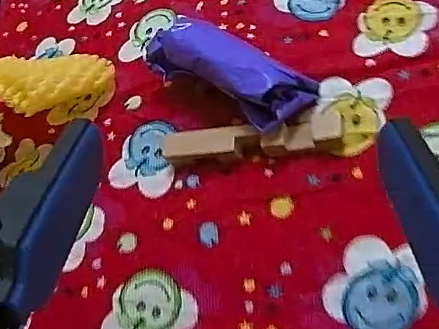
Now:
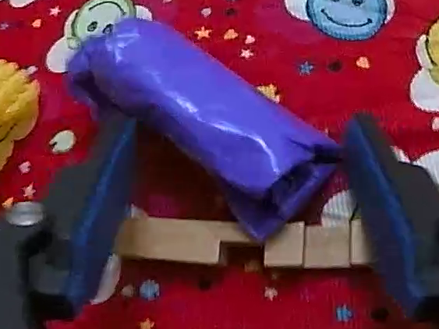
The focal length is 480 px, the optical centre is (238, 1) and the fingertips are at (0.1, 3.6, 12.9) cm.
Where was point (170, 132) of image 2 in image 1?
[208, 75]
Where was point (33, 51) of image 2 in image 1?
[107, 51]
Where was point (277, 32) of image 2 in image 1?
[269, 21]
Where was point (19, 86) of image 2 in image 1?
[102, 67]
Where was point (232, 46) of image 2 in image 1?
[242, 32]
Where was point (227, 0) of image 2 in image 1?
[237, 5]
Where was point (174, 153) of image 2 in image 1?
[210, 90]
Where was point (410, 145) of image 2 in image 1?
[351, 76]
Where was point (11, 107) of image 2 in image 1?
[98, 80]
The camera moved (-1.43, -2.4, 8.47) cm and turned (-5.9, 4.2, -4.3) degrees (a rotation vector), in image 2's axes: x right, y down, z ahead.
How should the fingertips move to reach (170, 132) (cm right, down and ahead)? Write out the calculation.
Same point in image 1: (208, 75)
Lens distortion: small
Without the rotation = (208, 75) rotated by (5.9, -4.2, 4.3) degrees = (169, 22)
Shift in y = 22 - 132 = -110 px
Pixels from centre = 22 - 1 = 21 px
Depth = (focal length · move down - pixels from centre · move ahead) / shift = (480 · (-2.4) - 21 · 8.47) / (-110) = (-1152 - 177.87) / (-110) = -1329.87 / (-110) = 12.1 cm
Right of the camera = (x - centre x) · depth / focal length = (170 - 238) · 12.1 / 480 = -1.7 cm
Down from the camera = (y - centre y) · depth / focal length = (132 - 1) · 12.1 / 480 = 3.3 cm
Offset = (right, down, depth) - fingertips = (-1.7, 3.3, 12.1) - (0.1, 3.6, 12.9) = (-1.8, -0.3, -0.8) cm
Is that point where the fingertips would close? yes
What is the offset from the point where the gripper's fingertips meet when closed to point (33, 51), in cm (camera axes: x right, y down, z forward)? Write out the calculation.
Same point in image 1: (107, 51)
Lens distortion: significant, but it mostly cancels in the depth
Without the rotation = (107, 51) rotated by (5.9, -4.2, 4.3) degrees = (67, -9)
Shift in y = -9 - 51 = -60 px
Pixels from centre = -9 - 1 = -10 px
Depth = (focal length · move down - pixels from centre · move ahead) / shift = (480 · (-2.4) - (-10) · 8.47) / (-60) = (-1152 - (-84.7)) / (-60) = -1067.3 / (-60) = 17.8 cm
Right of the camera ≈ -8.2 cm
Down from the camera ≈ 2.0 cm
Offset = (right, down, depth) - fingertips = (-8.2, 2.0, 17.8) - (0.1, 3.6, 12.9) = (-8.3, -1.6, 4.9) cm
Is that point where the fingertips would close? no
